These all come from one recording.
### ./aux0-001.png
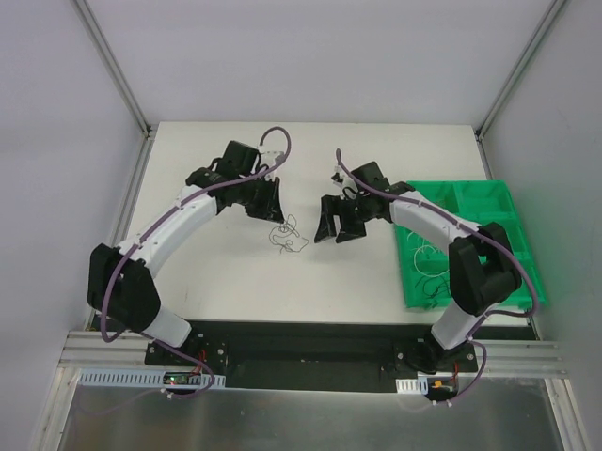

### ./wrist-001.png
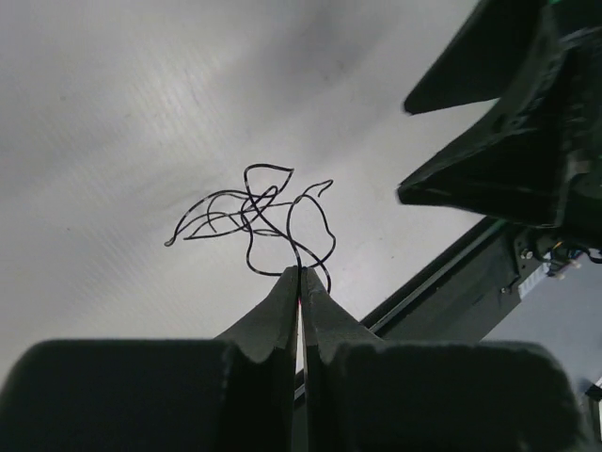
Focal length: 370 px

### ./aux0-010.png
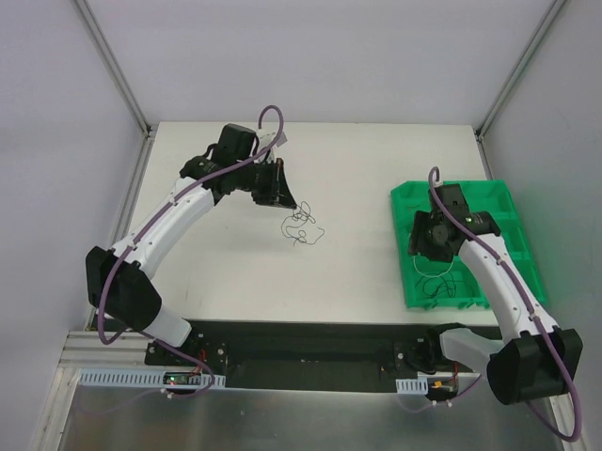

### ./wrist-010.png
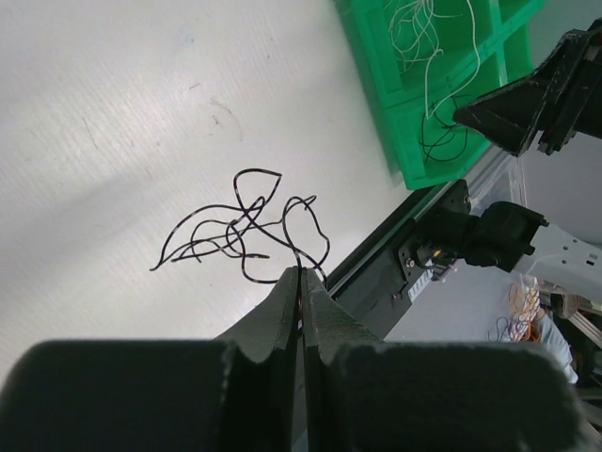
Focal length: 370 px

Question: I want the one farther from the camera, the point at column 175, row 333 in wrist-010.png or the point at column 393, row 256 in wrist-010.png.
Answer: The point at column 393, row 256 in wrist-010.png is further.

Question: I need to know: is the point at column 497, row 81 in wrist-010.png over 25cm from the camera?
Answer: Yes.

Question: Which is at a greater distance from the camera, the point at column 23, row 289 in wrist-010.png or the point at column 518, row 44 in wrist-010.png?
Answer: The point at column 518, row 44 in wrist-010.png is the more distant one.

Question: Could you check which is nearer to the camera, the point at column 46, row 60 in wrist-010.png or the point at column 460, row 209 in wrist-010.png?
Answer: That would be the point at column 46, row 60 in wrist-010.png.

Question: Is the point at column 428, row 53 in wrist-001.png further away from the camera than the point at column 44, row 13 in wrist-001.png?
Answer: Yes.

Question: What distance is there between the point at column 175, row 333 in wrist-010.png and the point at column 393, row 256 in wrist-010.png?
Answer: Somewhere around 32.4cm.

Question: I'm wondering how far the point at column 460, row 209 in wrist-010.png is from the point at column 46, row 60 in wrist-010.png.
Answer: Roughly 58.9cm.

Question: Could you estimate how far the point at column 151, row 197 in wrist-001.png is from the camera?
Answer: About 25.9cm.

